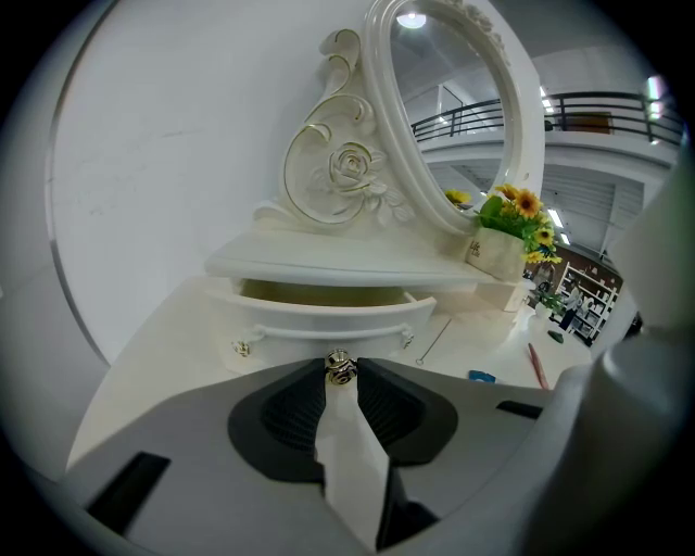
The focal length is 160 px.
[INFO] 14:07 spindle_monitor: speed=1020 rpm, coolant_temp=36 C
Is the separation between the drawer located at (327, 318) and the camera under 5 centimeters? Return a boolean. false
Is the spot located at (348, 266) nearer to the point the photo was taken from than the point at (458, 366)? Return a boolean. true
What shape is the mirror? The mirror is oval.
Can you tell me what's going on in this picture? A gripper with black fingers is in front of a white, ornate dressing table with an open drawer, a mirror and a pot of yellow and orange flowers.
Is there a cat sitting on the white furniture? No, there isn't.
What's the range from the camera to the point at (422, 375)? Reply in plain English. Looks like 7.4 centimeters.
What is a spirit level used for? A spirit level is used to check whether a surface is perfectly horizontal or vertical.
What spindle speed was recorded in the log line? The recorded spindle speed was 1020 rpm.
